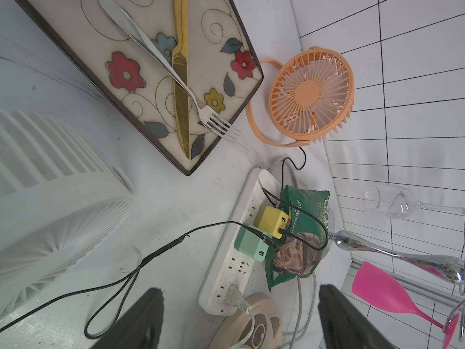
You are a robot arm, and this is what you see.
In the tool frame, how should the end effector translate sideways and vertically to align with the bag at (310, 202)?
right: 15.5 centimetres; down: 12.1 centimetres

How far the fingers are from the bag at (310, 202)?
32.4 centimetres

